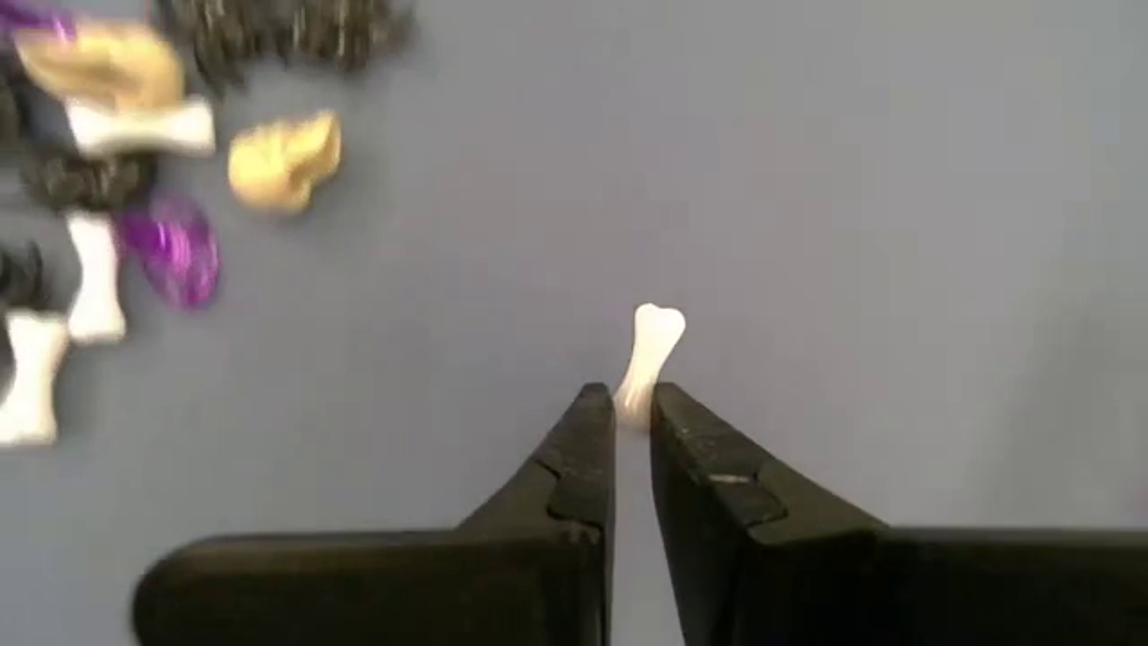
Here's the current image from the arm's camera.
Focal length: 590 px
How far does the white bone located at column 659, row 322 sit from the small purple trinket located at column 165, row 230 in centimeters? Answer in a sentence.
That's roughly 10.3 centimeters.
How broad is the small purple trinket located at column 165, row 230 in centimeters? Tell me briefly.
About 1.5 centimeters.
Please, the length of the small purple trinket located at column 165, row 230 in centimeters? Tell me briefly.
Somewhere around 2.3 centimeters.
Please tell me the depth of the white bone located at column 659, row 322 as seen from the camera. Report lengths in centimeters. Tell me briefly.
Close to 11.0 centimeters.
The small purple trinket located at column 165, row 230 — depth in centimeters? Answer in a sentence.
I'd estimate 12.0 centimeters.
